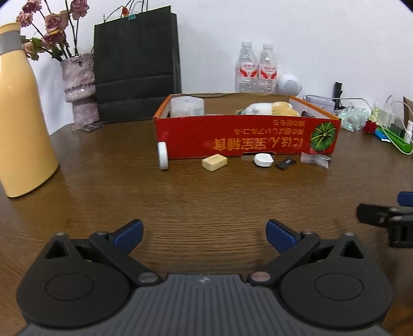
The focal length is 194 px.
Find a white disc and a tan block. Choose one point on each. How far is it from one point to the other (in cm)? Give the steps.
White disc: at (163, 155), depth ≈ 25.6 cm
Tan block: at (214, 161), depth ≈ 27.1 cm
Gap across the image ≈ 7.0 cm
Depth gap = 27.1 - 25.6 = 1.5 cm
Straight-line distance = √(gap across the image² + depth gap²) = √(7.0² + 1.5²) = 7.2 cm
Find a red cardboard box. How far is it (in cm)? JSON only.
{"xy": [245, 137], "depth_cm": 28.5}
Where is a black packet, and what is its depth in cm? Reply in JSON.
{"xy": [285, 164], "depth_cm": 27.5}
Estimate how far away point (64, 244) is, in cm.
7.0
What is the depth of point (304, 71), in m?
0.54
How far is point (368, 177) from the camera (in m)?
0.24
